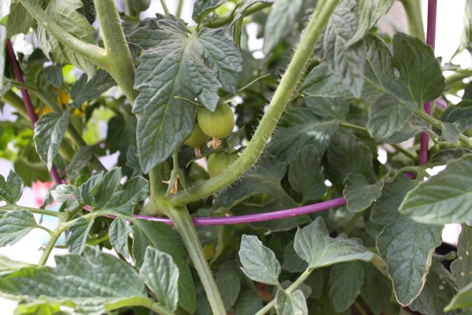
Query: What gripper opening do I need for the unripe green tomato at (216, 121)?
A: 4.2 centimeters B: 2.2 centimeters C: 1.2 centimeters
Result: B
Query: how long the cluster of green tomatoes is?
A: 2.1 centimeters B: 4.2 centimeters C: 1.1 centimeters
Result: B
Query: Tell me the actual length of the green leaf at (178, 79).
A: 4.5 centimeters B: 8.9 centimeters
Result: B
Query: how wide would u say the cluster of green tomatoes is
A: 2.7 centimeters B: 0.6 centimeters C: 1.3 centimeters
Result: A
